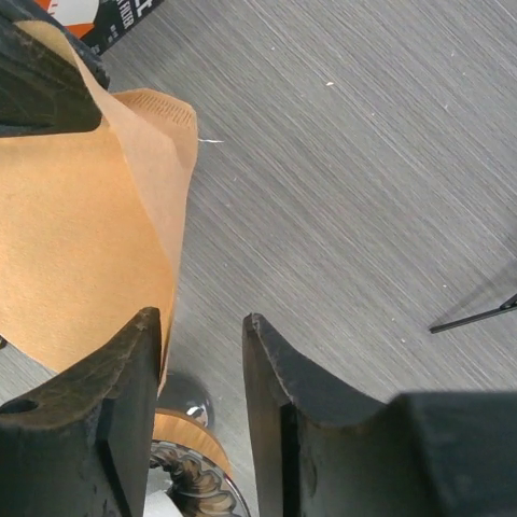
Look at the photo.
How far does the camera sit from the brown coffee filter? Measure in cm. -> 14.9 cm
Side offset from my fingertips to the brown coffee filter? Measure in cm. -> 4.9 cm to the left
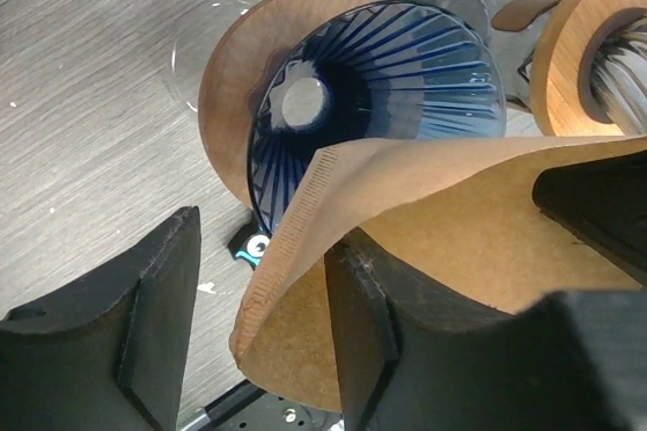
How far does the camera sit from the brown paper coffee filter at column 429, row 223? Measure in cm. -> 15.1 cm
Side offset from my fingertips to the brown paper coffee filter at column 429, row 223? Measure in cm. -> 5.1 cm to the right
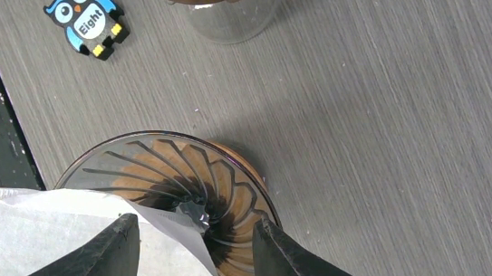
How far does the camera sit from the small owl toy? Measure in cm. -> 34.6 cm
Side offset from my fingertips to the small owl toy? Measure in cm. -> 10.2 cm to the left
